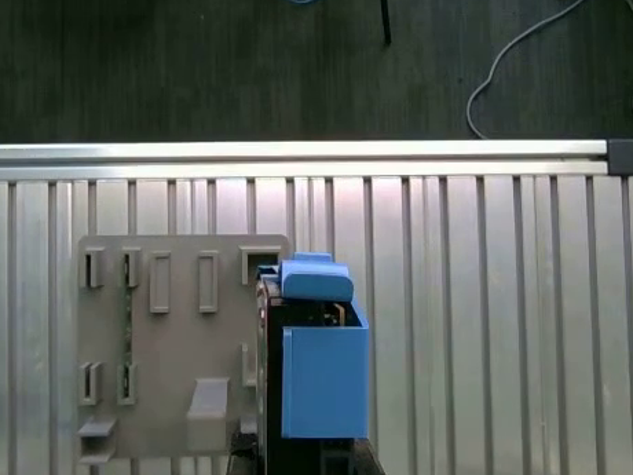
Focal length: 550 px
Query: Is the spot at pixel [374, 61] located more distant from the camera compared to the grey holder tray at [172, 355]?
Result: Yep.
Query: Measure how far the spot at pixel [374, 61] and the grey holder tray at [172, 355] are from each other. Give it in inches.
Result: 43.2
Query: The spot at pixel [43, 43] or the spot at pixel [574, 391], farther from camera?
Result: spot at pixel [43, 43]
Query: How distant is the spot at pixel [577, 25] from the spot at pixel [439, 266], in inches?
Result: 48.4
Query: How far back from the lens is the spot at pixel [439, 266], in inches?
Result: 22.5
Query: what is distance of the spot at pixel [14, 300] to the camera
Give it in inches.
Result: 20.1
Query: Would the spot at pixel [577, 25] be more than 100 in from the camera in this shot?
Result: Nope.
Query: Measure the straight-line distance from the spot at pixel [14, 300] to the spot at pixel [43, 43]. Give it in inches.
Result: 41.2
